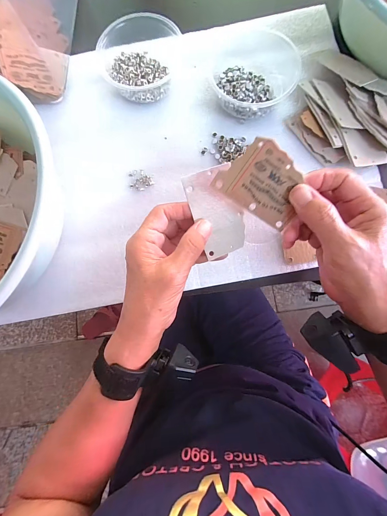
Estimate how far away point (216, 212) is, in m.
0.25
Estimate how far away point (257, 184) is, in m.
0.21
